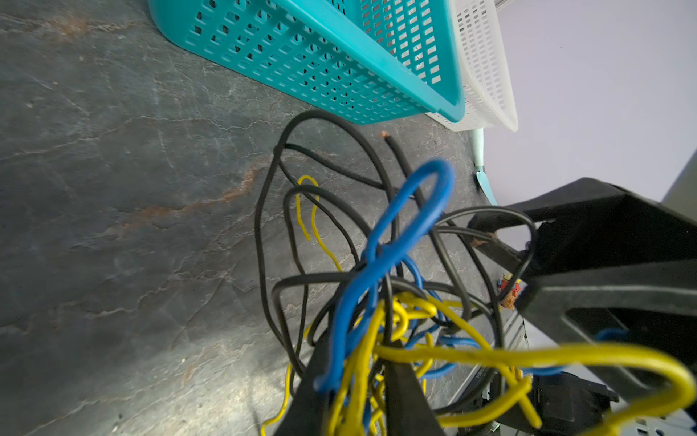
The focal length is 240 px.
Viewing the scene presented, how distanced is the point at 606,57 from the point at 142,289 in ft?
2.680

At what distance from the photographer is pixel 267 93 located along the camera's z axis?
0.207 meters

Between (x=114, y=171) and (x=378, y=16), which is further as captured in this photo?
(x=378, y=16)

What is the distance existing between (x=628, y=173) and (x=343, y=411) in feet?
2.348

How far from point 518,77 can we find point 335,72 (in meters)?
0.654

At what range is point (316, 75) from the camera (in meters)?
0.180

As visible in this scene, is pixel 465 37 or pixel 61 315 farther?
pixel 465 37

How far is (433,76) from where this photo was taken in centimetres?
24.8

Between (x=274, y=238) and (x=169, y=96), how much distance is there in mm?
110

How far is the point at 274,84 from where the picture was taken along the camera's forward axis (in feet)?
0.653

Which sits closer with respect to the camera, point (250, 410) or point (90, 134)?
point (90, 134)

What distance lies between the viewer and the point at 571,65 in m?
0.544

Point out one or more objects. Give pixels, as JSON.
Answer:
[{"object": "cables", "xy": [395, 301]}]

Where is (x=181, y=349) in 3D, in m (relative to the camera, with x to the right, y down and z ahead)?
(-0.098, 0.072, 0.140)

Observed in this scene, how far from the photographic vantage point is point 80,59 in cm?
13.0

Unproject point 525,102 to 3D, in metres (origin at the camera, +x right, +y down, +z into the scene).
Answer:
(0.426, -0.259, 0.605)

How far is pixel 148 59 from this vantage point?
0.498 feet

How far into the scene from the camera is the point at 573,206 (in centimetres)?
11.3
